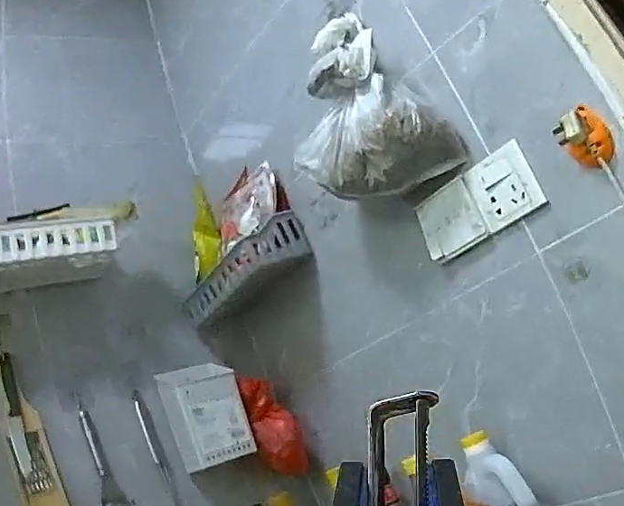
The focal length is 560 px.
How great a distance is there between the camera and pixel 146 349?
0.897 meters

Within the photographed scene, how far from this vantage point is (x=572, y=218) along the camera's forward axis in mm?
560

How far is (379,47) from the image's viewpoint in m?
0.749

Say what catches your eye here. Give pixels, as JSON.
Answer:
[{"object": "thin metal utensil", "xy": [394, 454]}]

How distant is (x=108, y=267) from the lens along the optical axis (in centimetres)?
92.7

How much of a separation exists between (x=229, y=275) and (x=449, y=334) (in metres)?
0.352

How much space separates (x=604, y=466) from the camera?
20.92 inches

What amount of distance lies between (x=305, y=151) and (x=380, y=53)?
18.1 centimetres

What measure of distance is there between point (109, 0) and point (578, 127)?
1.184 m

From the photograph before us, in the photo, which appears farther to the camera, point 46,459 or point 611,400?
point 46,459

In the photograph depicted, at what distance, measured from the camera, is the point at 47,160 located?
37.38 inches

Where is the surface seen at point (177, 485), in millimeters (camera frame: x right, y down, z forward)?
(-221, 356, 803)

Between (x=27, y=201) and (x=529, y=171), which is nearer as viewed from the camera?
(x=529, y=171)

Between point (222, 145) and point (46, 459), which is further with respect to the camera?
point (222, 145)

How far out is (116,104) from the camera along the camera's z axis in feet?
3.619

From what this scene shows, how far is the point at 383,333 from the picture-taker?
775mm

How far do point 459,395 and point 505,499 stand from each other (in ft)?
0.540

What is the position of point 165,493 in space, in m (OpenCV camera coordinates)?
(-0.237, 0.364, 0.787)
